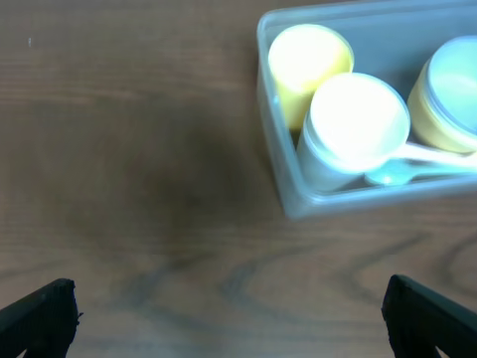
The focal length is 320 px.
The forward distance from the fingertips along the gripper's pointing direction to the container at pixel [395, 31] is 11.7 in.
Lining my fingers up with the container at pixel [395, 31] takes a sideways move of 7.0 in right.
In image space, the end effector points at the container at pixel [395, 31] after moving up.
